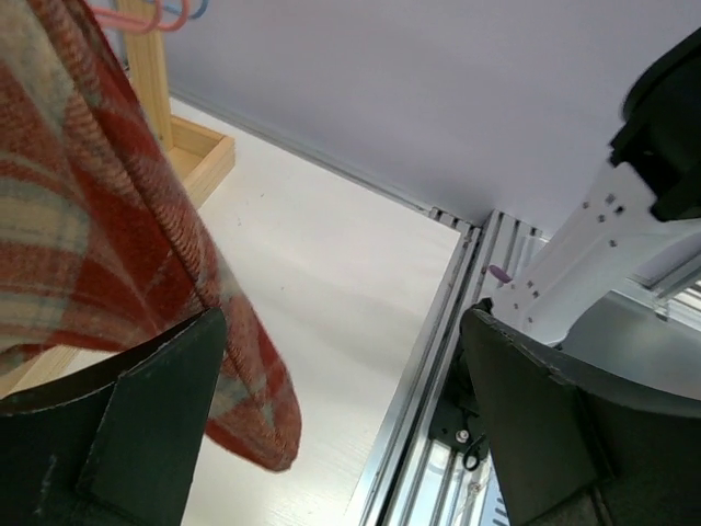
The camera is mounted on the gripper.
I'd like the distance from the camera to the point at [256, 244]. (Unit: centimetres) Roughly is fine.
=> The depth is 59 cm.
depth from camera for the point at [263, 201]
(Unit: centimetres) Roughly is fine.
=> Estimated at 64 cm.
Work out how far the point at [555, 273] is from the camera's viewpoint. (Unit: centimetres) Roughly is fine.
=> It's roughly 34 cm from the lens.
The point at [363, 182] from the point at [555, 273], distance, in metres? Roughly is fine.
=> Just about 0.46 m.
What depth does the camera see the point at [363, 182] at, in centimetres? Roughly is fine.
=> Its depth is about 75 cm.
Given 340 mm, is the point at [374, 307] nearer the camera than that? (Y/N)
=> N.
